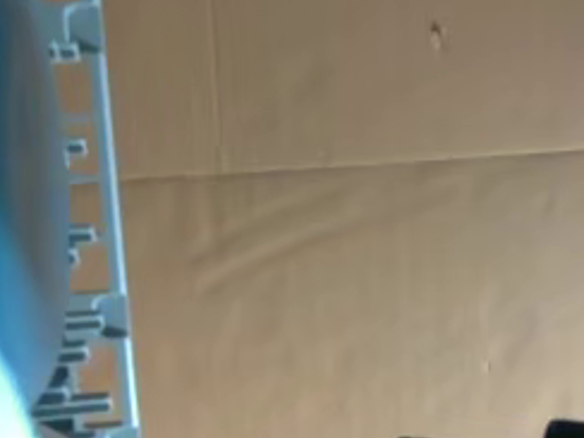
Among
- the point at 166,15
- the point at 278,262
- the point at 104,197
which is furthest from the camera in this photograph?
the point at 278,262

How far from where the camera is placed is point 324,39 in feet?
2.227

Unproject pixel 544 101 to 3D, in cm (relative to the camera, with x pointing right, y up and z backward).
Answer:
(23.5, 10.9, -70.6)

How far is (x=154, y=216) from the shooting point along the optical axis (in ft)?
2.313

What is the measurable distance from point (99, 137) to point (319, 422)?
1.265ft

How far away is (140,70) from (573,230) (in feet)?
1.406

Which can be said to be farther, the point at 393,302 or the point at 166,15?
the point at 393,302

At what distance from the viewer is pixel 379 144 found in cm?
70.5

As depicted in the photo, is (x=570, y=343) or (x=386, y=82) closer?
(x=386, y=82)

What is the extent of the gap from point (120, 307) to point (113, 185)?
8.2 centimetres

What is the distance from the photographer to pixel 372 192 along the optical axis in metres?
0.715

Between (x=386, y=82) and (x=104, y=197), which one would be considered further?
(x=386, y=82)

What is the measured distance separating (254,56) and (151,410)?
1.128 ft

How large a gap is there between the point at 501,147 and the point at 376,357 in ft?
0.766

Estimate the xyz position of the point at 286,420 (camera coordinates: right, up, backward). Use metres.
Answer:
(-0.004, -0.194, -0.761)

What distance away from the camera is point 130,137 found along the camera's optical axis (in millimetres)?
686

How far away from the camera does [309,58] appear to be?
0.682m

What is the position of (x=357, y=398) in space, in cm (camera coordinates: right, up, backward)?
(6.5, -17.4, -76.0)

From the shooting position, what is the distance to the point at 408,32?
2.241 feet

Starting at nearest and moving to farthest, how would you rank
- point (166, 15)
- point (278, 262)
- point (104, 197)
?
1. point (104, 197)
2. point (166, 15)
3. point (278, 262)

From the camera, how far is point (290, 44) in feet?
2.224

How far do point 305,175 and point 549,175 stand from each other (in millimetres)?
232

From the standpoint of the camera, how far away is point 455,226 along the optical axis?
72.7 cm
